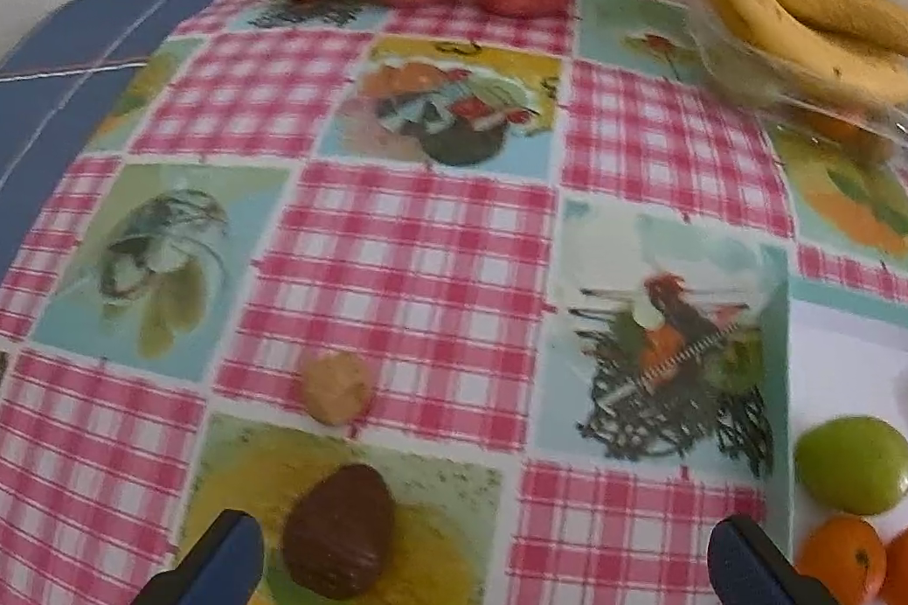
the small tan fruit aperture needed ... 3 centimeters.
the small tan fruit depth from viewpoint ... 18 centimeters.
camera range to the dark brown avocado ... 15 centimeters.
